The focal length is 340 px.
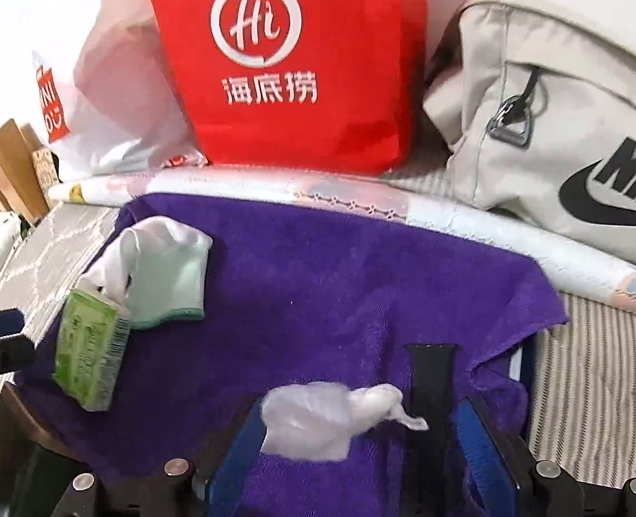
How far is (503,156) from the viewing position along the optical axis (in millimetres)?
209

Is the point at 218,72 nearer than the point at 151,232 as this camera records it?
No

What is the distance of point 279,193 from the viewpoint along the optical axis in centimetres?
25.5

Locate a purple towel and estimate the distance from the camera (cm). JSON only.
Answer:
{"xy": [301, 295], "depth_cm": 22.8}

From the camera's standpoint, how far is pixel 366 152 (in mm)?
288

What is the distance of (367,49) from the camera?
21.8 cm

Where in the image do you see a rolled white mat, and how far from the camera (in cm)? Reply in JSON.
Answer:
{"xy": [523, 245], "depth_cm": 19.6}

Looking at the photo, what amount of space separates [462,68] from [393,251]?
0.551ft

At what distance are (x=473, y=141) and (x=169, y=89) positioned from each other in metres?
0.320

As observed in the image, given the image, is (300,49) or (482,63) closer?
(482,63)

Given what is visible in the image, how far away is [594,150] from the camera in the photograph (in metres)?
0.165

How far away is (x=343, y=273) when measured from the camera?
226 millimetres

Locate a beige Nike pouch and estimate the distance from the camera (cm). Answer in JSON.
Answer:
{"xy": [606, 139], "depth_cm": 15.7}

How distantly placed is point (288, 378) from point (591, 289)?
0.714 feet

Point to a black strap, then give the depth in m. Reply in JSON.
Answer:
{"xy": [425, 456], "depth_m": 0.149}

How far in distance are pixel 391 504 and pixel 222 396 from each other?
11.6 cm

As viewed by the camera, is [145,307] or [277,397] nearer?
[277,397]

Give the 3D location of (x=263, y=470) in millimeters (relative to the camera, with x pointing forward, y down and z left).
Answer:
(156, 111, 33)

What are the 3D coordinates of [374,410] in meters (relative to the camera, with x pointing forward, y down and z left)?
(0.147, 0.071, -0.025)

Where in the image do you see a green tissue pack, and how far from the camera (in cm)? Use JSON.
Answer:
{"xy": [90, 350], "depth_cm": 17.9}

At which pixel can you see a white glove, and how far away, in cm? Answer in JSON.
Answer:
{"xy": [162, 272], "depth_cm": 23.2}

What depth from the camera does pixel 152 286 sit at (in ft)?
0.747

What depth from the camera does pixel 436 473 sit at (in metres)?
0.141
